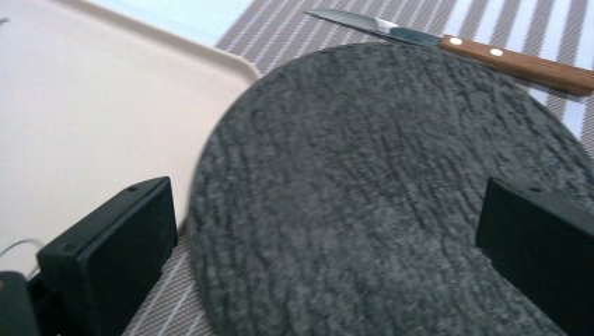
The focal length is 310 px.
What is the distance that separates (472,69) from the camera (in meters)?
0.185

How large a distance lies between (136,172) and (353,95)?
0.145 metres

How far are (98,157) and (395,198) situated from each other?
187 mm

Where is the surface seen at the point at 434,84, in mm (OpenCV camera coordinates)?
(86, -52, 188)

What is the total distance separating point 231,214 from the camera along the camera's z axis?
15.8 cm

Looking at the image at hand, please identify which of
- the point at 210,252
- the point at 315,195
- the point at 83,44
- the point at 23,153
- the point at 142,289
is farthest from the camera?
the point at 83,44

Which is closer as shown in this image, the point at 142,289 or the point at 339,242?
the point at 142,289

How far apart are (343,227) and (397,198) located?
0.034 metres

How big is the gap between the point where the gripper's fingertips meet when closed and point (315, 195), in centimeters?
5.6

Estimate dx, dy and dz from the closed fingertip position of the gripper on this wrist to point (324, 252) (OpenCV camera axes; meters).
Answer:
(0.005, 0.037, 0.042)

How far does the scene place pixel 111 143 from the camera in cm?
20.1

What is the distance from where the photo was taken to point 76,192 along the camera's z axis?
0.614ft

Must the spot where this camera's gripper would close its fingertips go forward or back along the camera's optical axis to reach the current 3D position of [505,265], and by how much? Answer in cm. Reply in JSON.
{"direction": "back", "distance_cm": 3.0}

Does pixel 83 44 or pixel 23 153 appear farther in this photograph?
pixel 83 44

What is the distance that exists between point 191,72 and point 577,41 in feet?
0.926

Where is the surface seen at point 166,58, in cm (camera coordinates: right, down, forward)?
(-9.9, -8.3, 23.0)

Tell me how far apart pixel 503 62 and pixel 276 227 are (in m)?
0.186

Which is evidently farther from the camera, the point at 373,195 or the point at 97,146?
the point at 97,146

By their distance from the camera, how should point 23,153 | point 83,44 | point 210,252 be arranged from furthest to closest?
1. point 83,44
2. point 23,153
3. point 210,252

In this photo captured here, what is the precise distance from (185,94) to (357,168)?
0.432 feet

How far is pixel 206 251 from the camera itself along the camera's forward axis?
0.483 ft

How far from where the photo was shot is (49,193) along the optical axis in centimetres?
18.8

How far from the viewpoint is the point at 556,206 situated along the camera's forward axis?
0.071 m

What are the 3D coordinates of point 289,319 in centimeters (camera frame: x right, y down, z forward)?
(-0.3, 6.9, 13.7)

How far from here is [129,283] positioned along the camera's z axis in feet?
0.224

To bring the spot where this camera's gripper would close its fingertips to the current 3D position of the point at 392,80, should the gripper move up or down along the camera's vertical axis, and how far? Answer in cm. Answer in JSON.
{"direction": "up", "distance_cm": 6.2}

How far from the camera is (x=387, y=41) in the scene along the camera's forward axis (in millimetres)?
229
